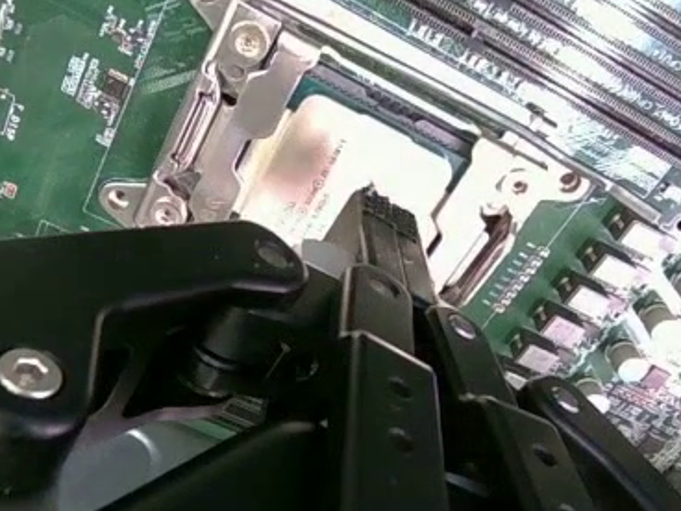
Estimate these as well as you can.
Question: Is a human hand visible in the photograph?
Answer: No, no human hand is visible.

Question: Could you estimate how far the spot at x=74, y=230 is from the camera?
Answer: 184 mm

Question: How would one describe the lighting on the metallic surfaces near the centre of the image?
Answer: Bright, with overexposed areas.

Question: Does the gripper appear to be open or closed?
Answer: It appears closed.

